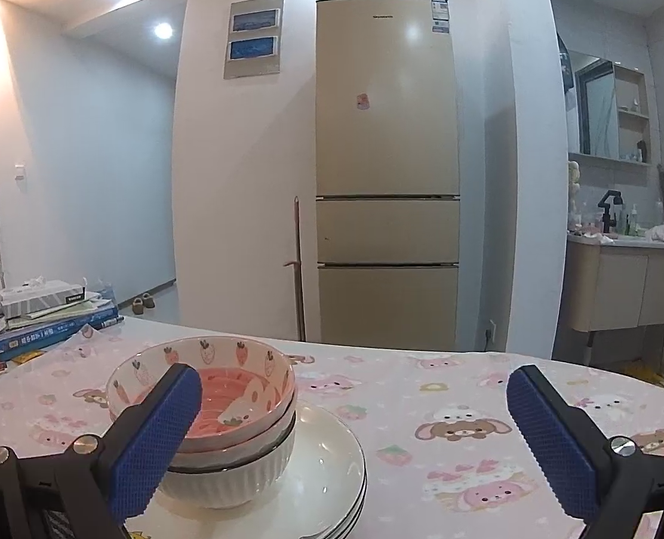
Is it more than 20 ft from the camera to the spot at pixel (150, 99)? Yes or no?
no
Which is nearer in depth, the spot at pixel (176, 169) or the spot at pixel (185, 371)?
the spot at pixel (185, 371)
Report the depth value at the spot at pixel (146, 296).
10.7 ft
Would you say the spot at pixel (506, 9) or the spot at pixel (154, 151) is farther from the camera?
the spot at pixel (154, 151)
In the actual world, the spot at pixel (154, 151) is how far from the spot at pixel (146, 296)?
4.8 ft
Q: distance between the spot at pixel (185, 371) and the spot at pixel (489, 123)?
5.9 ft
